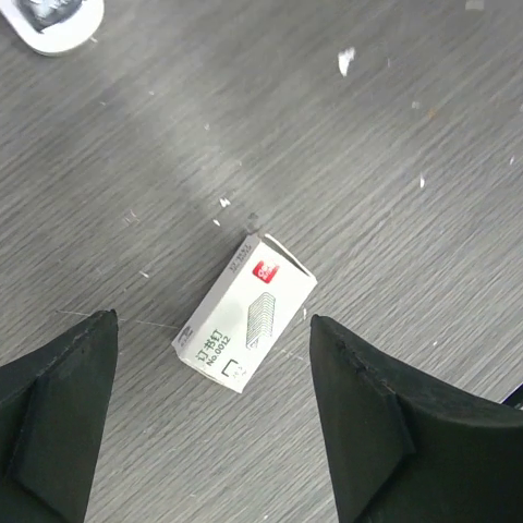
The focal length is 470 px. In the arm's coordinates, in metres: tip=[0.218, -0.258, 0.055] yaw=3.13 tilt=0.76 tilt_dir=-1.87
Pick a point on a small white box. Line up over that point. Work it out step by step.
Small white box: at (247, 309)
Going straight down, the gripper lands at: (186, 294)
Offset right in the picture ≈ 0.020 m
Offset up in the picture ≈ -0.003 m
Picture right, in the arm's axes = (cos(yaw), sin(yaw)) = (cos(3.13), sin(3.13)) = (-1.000, 0.012)
Picture up, in the arm's axes = (-sin(yaw), cos(yaw)) = (-0.012, -1.000)
Move = offset right × picture right + offset up × picture up = 0.020 × (-1.000, 0.012) + (-0.003) × (-0.012, -1.000) = (-0.020, 0.003) m
Target = tip + move = (0.218, -0.258) + (-0.020, 0.003) = (0.198, -0.255) m
Length of the move = √((-0.020)² + 0.003²) = 0.02022 m
Lined up to begin with (within 0.02 m)? 0.02022 ≥ 0.02, so no
